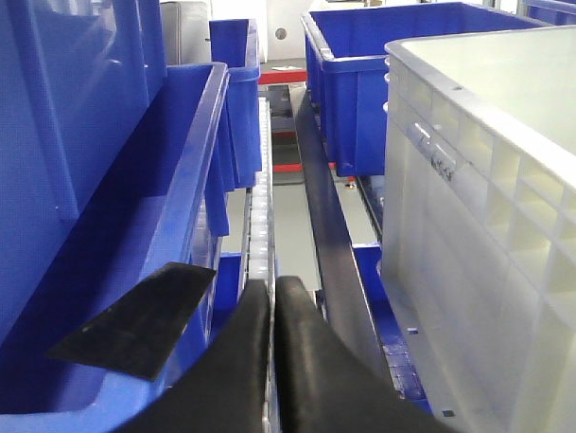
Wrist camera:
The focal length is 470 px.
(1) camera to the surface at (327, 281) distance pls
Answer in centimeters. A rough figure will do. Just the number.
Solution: 44
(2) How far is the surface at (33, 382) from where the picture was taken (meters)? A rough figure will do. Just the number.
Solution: 0.37
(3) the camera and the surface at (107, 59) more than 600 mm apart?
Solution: no
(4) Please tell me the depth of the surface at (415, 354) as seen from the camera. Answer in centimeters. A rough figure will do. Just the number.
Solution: 37
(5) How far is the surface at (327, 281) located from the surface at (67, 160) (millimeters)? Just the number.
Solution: 250
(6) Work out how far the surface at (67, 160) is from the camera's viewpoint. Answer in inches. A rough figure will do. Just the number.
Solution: 11
